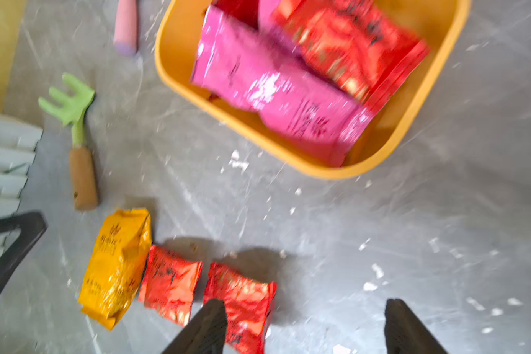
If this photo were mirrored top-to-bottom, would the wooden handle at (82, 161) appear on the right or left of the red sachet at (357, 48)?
Left
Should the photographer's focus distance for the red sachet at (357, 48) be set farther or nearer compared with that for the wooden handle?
Nearer
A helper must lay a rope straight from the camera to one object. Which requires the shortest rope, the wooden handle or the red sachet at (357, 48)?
The red sachet
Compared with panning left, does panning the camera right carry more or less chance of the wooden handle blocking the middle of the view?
Less
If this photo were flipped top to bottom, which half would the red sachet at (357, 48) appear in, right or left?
Right
